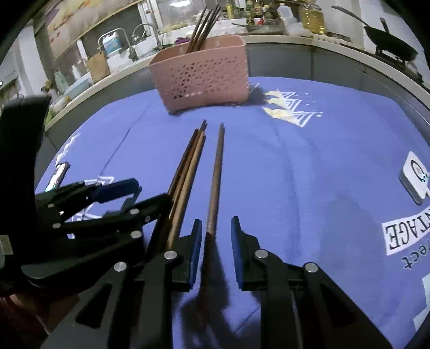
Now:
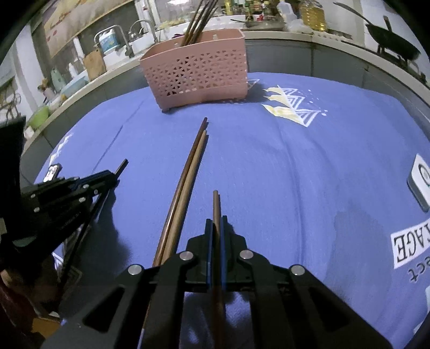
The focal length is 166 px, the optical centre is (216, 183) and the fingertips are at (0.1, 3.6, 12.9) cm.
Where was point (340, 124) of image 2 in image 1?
[334, 124]
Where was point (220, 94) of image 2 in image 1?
[223, 98]
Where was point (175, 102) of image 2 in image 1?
[182, 105]
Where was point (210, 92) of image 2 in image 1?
[214, 96]
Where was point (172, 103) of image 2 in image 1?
[179, 105]
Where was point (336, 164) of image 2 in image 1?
[329, 161]
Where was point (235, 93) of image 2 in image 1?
[236, 97]
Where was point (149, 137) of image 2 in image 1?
[158, 137]
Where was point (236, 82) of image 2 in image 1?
[238, 86]
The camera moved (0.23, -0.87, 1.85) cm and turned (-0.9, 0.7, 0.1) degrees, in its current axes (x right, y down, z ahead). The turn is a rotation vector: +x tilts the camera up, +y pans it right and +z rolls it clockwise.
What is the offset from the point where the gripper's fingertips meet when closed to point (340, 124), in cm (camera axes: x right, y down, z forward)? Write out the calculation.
Match in image 1: (334, 124)
Lens distortion: too large to triangulate
Depth by eye: about 17.1 cm
Right of the camera: about 17.2 cm
Down from the camera: about -8.3 cm
From the fingertips = (right, down, depth) - fingertips = (17.2, -8.3, 17.1) - (0.1, 3.6, 12.9) = (17.1, -11.9, 4.2) cm
Between the fingers? no
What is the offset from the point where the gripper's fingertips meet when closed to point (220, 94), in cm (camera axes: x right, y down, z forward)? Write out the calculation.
Match in image 1: (223, 98)
Lens distortion: too large to triangulate
Depth by eye: about 23.4 cm
Right of the camera: about 0.6 cm
Down from the camera: about -14.0 cm
From the fingertips = (right, down, depth) - fingertips = (0.6, -14.0, 23.4) - (0.1, 3.6, 12.9) = (0.5, -17.6, 10.5) cm
Between the fingers? no
